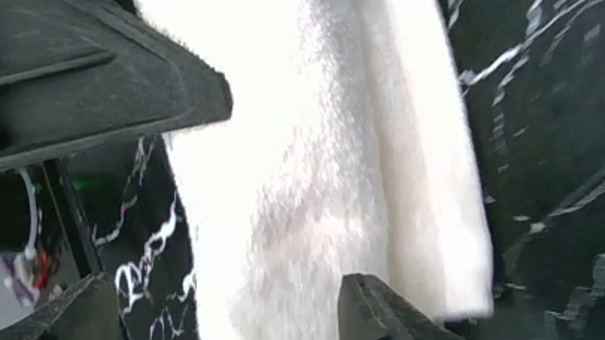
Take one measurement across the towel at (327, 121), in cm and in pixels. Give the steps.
True span ≈ 9.0 cm
Endpoints: (168, 152), (457, 96)
Span in the image = √((457 - 168)² + (152 - 96)²) = 294 px
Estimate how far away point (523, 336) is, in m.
0.188
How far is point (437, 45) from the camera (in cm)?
19.8
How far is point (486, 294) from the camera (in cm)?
19.1
